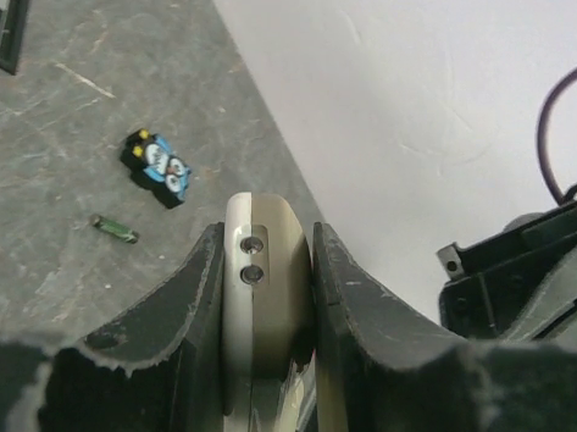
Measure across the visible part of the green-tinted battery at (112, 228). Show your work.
True size ≈ 4.4 cm
Edges: (91, 218), (138, 240)
Size in the image = sqrt((138 - 91)^2 + (240 - 218)^2) = 52 px
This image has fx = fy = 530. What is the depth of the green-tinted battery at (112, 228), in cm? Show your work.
Distance from the camera = focal length * true size / size in the image = 530 * 4.4 / 52 = 44.8 cm
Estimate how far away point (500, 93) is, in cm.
73.8
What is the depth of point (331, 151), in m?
0.831
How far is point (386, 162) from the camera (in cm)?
80.9
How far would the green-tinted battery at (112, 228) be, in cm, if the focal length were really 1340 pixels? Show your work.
Distance from the camera = focal length * true size / size in the image = 1340 * 4.4 / 52 = 113.4 cm
